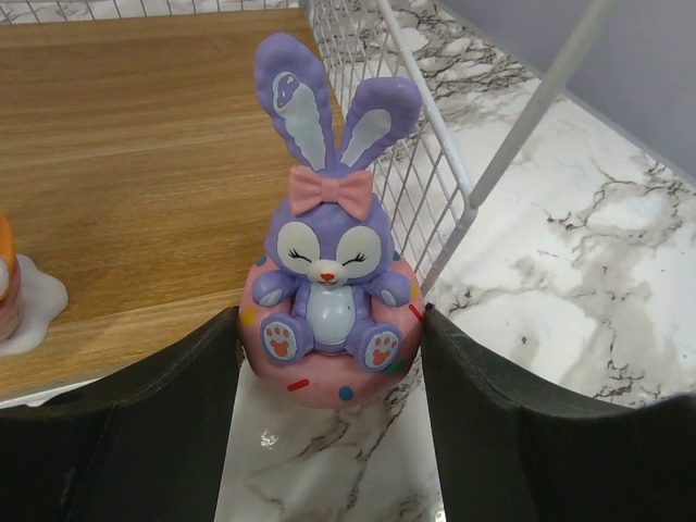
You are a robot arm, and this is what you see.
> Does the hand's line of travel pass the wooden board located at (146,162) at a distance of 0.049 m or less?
no
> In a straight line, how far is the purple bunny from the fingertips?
0.041 m, roughly.
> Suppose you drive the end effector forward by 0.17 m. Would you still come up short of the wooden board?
no
